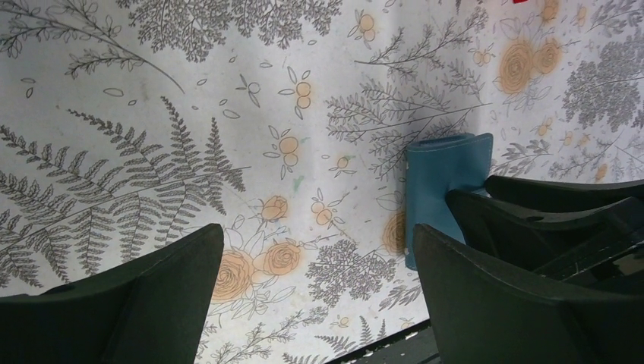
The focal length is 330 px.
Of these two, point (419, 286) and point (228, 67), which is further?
point (419, 286)

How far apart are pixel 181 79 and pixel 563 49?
32.9cm

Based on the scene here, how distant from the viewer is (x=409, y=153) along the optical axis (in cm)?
24.5

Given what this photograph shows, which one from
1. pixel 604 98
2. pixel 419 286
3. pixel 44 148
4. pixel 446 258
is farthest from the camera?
pixel 604 98

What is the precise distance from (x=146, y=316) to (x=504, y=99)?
306 mm

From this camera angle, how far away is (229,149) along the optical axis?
198 mm

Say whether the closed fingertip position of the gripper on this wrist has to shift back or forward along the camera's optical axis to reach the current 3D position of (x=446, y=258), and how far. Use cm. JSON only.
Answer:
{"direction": "back", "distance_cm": 4.1}

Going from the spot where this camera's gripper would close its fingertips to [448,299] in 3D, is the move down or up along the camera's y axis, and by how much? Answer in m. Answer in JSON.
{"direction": "down", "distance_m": 0.019}

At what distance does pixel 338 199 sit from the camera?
0.24 m

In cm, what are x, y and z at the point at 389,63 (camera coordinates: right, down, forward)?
(4.6, -8.5, 22.7)

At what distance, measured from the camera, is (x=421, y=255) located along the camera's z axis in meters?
0.14

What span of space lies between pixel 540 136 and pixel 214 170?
0.31m

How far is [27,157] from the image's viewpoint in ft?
0.52

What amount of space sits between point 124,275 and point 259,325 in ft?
0.59

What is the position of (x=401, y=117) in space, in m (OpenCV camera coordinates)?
(0.058, -0.051, 0.244)

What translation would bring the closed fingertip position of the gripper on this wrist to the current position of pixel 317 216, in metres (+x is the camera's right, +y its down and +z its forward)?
(-0.003, 0.004, 0.088)

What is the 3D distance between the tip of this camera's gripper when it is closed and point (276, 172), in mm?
77

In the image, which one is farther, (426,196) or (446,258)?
(426,196)

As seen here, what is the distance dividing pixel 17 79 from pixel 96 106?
31 millimetres

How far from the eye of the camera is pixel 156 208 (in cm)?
19.0

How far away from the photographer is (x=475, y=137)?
258 millimetres

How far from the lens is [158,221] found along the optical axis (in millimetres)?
193

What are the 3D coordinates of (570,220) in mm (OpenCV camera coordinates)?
(120, 17, 156)

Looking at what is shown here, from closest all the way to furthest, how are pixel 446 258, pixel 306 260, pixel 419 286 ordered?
pixel 446 258 < pixel 306 260 < pixel 419 286

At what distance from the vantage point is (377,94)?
0.23m

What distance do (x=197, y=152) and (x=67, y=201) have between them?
0.233 ft

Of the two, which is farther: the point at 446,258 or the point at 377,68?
the point at 377,68
